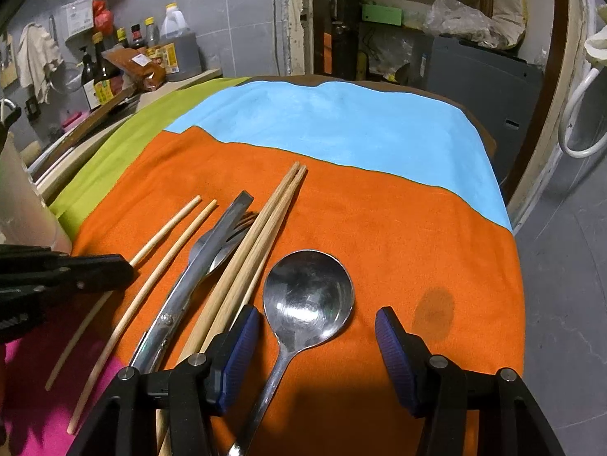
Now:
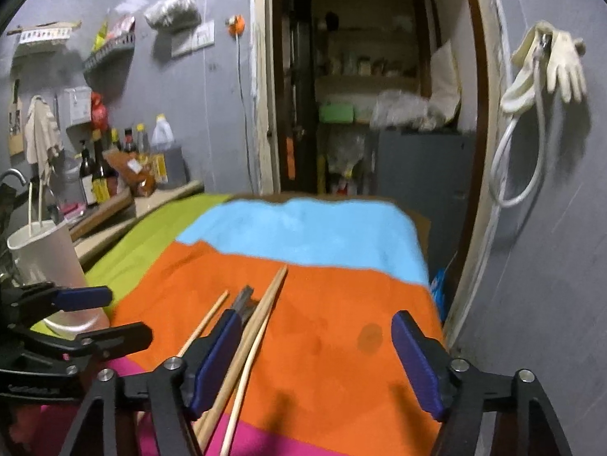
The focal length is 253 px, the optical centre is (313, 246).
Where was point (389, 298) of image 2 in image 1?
[468, 244]
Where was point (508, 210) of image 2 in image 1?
[569, 160]
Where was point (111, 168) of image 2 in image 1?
[115, 67]
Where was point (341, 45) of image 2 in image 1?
out of view
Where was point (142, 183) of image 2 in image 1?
[150, 77]
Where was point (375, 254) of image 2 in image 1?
[447, 168]
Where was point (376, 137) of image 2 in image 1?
[429, 42]
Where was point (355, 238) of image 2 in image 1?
[415, 138]
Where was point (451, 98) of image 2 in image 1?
[515, 25]
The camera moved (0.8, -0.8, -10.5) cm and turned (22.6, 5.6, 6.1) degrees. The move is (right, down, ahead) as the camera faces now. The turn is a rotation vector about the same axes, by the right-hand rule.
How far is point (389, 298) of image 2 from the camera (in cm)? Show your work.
Same point in image 1: (468, 244)
Lens distortion: too large to triangulate
Depth by eye ~ 23.8 cm
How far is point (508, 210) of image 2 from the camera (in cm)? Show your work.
Same point in image 1: (569, 160)
Lens distortion: too large to triangulate
Depth by eye ~ 62.1 cm
